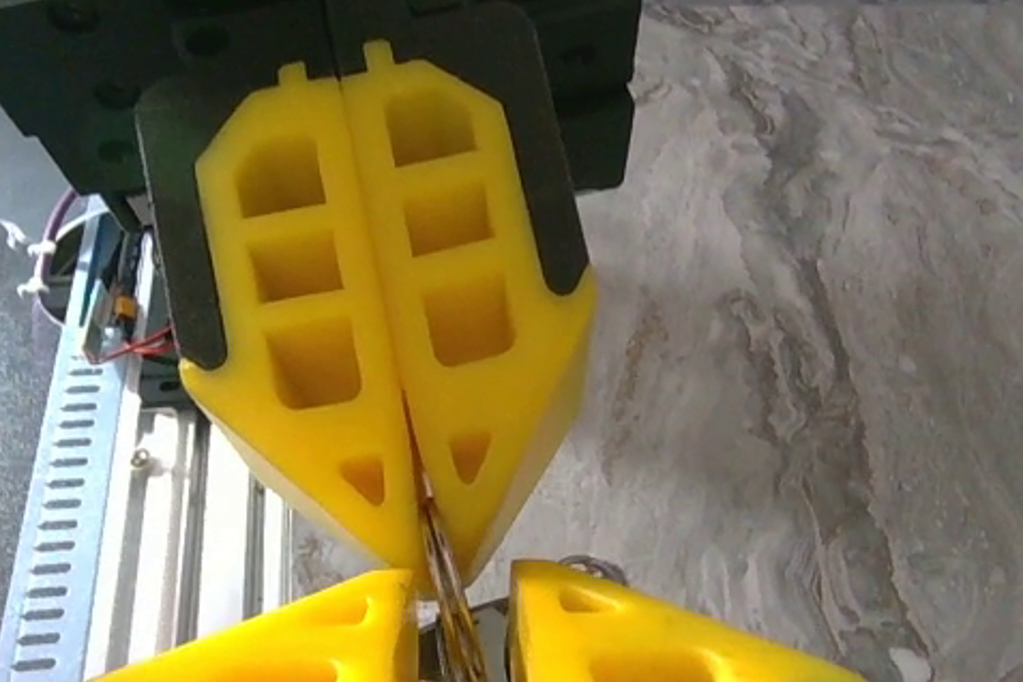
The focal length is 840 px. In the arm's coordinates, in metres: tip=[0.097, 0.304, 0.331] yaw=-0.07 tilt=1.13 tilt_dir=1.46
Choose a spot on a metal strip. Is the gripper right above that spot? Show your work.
Metal strip: pixel (46, 629)
Spot straight below the gripper: (464, 605)
Gap right in the image ~ -0.168 m
Gap up in the image ~ 0.090 m (measured parallel to the ground, though from here the point appears below the landing spot)
Image right, in the arm's axes = (cos(yaw), sin(yaw)) = (cos(-0.07), sin(-0.07)) = (0.998, -0.070)
Image up, in the arm's axes = (-sin(yaw), cos(yaw)) = (0.070, 0.998)
Move = gap right * image right + gap up * image up = -0.168 * (0.998, -0.070) + 0.090 * (0.070, 0.998) = (-0.161, 0.102) m
Goal = tip + move = (0.097, 0.304) + (-0.161, 0.102) = (-0.064, 0.406) m
Length of the move = sqrt((-0.161)**2 + 0.102**2) = 0.191 m
Lined up (within 0.02 m)? 0.191 >= 0.02, so no
